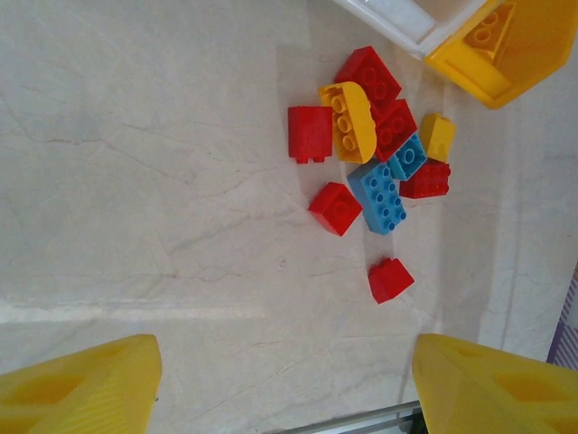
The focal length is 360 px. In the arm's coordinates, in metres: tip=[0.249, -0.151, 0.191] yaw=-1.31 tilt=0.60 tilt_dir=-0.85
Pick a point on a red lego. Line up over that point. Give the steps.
Red lego: pixel (334, 207)
Where the gripper would land: (149, 228)
Gap right in the image ≈ 0.138 m
Gap up in the image ≈ 0.005 m
Image right, in the arm's axes = (cos(yaw), sin(yaw)) = (cos(-1.31), sin(-1.31)) = (0.258, -0.966)
Image up, in the arm's axes = (-sin(yaw), cos(yaw)) = (0.966, 0.258)
Move = gap right × image right + gap up × image up = 0.138 × (0.258, -0.966) + 0.005 × (0.966, 0.258) = (0.040, -0.132) m
Target = tip + move = (0.249, -0.151) + (0.040, -0.132) = (0.289, -0.283) m
Distance to move = √(0.040² + (-0.132)²) = 0.138 m
Lined up already (within 0.02 m)? 0.138 ≥ 0.02, so no
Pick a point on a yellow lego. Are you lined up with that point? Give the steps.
Yellow lego: pixel (354, 126)
Where the gripper would land: (149, 228)
Gap right in the image ≈ 0.147 m
Gap up in the image ≈ 0.069 m
Image right, in the arm's axes = (cos(yaw), sin(yaw)) = (cos(-1.31), sin(-1.31)) = (0.258, -0.966)
Image up, in the arm's axes = (-sin(yaw), cos(yaw)) = (0.966, 0.258)
Move = gap right × image right + gap up × image up = 0.147 × (0.258, -0.966) + 0.069 × (0.966, 0.258) = (0.105, -0.124) m
Target = tip + move = (0.249, -0.151) + (0.105, -0.124) = (0.354, -0.275) m
Distance to move = √(0.105² + (-0.124)²) = 0.162 m
Lined up (within 0.02 m)? 0.162 ≥ 0.02, so no
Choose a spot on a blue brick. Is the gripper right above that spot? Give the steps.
Blue brick: pixel (374, 189)
Where the gripper would land: (149, 228)
Gap right in the image ≈ 0.183 m
Gap up in the image ≈ 0.016 m
Image right, in the arm's axes = (cos(yaw), sin(yaw)) = (cos(-1.31), sin(-1.31)) = (0.258, -0.966)
Image up, in the arm's axes = (-sin(yaw), cos(yaw)) = (0.966, 0.258)
Move = gap right × image right + gap up × image up = 0.183 × (0.258, -0.966) + 0.016 × (0.966, 0.258) = (0.063, -0.173) m
Target = tip + move = (0.249, -0.151) + (0.063, -0.173) = (0.312, -0.324) m
Distance to move = √(0.063² + (-0.173)²) = 0.184 m
Lined up (within 0.02 m)? 0.184 ≥ 0.02, so no
